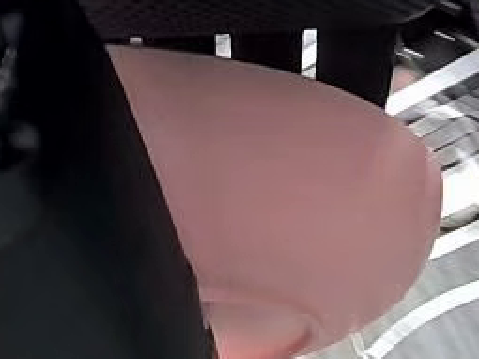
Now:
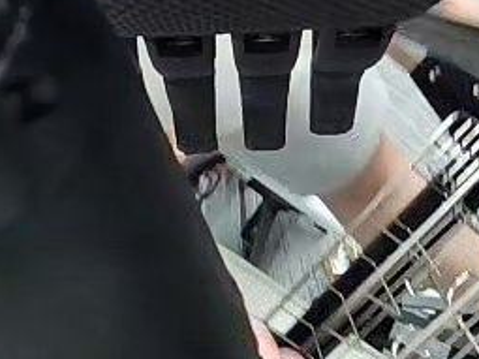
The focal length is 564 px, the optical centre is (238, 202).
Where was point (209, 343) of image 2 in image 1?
on the gripper
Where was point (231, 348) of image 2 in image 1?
on the gripper
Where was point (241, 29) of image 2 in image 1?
on the gripper
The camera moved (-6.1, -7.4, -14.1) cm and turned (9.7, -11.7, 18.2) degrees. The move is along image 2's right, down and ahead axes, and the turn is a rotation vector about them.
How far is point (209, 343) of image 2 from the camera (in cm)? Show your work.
Same point in image 1: it moves with the camera, so can't triangulate
Estimated depth ≈ 6.2 cm
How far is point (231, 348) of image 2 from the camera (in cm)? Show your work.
Same point in image 1: it moves with the camera, so can't triangulate
Estimated depth ≈ 6.6 cm
